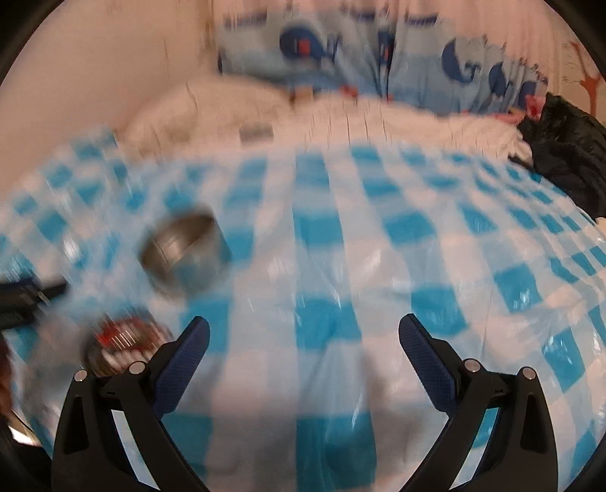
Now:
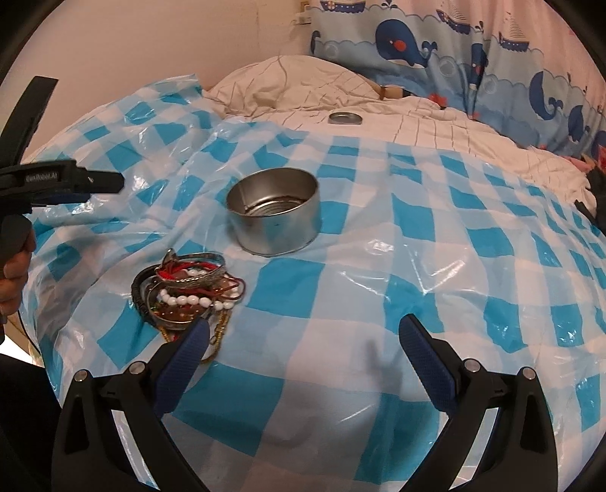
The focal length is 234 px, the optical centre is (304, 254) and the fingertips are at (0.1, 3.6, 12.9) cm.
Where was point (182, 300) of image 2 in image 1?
[121, 358]
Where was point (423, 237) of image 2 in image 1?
[330, 243]
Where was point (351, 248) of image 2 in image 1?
[256, 273]
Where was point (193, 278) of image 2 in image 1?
[126, 334]
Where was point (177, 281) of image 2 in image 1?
[113, 341]
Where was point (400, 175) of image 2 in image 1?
[304, 182]
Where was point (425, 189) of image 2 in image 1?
[331, 190]
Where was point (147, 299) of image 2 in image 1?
[94, 363]
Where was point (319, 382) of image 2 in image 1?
[242, 413]
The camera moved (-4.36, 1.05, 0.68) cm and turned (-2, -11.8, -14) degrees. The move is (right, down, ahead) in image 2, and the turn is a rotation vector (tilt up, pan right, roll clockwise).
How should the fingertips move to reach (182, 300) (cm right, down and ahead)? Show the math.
In image 1: (121, 358)
Lens distortion: too large to triangulate
Depth ≈ 15.8 cm
Right of the camera ≈ -9.3 cm
Down from the camera ≈ 3.6 cm
From the fingertips = (right, down, depth) - fingertips = (-9.3, 3.6, 15.8) - (0.1, 3.6, 12.9) = (-9.4, 0.0, 2.9) cm
If I closed now, would that point be between the fingertips? no
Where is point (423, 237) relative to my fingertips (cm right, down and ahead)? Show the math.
In image 1: (330, 243)
Lens distortion: too large to triangulate
Depth ≈ 20.9 cm
Right of the camera ≈ 11.7 cm
Down from the camera ≈ -1.7 cm
From the fingertips = (right, down, depth) - fingertips = (11.7, -1.7, 20.9) - (0.1, 3.6, 12.9) = (11.6, -5.3, 8.0) cm
If I closed now, would that point be between the fingertips? no
